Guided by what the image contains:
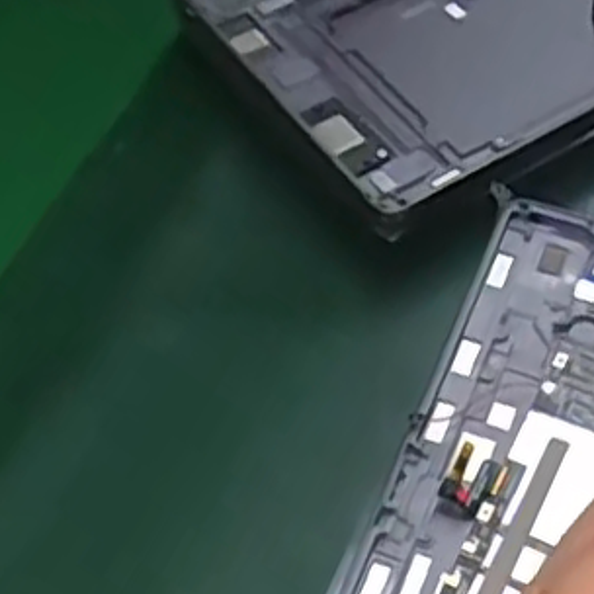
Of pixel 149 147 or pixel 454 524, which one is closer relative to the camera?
pixel 454 524

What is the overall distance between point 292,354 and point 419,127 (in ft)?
0.31

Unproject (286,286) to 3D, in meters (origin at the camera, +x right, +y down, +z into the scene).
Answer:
(-0.004, -0.004, 0.402)

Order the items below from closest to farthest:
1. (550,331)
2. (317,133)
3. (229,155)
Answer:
(550,331)
(317,133)
(229,155)

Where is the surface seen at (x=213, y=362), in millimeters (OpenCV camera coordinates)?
(-28, 23, 392)

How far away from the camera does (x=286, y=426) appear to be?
0.37m

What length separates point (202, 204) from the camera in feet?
1.43

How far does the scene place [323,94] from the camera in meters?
0.41

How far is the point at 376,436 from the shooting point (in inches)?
14.33

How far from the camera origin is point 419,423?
1.078 feet

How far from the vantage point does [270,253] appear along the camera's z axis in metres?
0.41

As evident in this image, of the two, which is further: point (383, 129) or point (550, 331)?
point (383, 129)

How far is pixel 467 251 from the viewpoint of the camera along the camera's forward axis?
37.4cm

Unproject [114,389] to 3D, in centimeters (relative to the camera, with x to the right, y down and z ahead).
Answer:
(-6.2, 3.2, 39.1)

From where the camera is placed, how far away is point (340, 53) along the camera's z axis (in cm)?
42.5

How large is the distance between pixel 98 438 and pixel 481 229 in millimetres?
147

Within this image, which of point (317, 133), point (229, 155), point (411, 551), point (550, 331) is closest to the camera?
point (411, 551)

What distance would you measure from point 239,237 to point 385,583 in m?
0.16

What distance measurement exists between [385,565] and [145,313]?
14.7 cm

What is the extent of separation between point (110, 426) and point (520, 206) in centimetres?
15.7

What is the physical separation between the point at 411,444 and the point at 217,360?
0.303 ft

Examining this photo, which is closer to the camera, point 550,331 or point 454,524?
point 454,524

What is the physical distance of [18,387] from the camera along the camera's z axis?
39.8 cm
